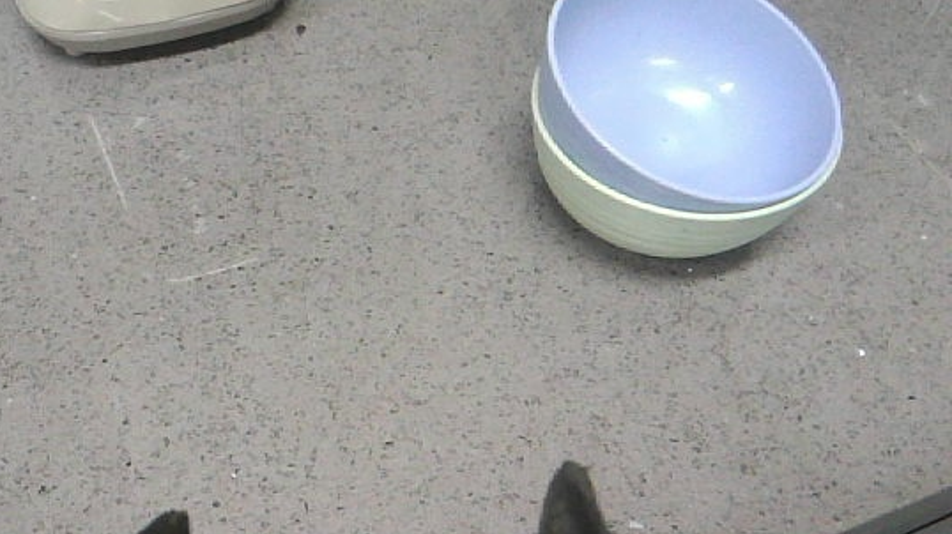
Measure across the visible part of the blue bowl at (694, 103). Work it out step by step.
Actual span ~ 13.2 cm
Edges: (540, 105), (839, 105)
Span in the image = 839 - 540 = 299 px
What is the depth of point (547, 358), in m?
0.377
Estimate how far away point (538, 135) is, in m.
0.377
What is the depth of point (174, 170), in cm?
43.4
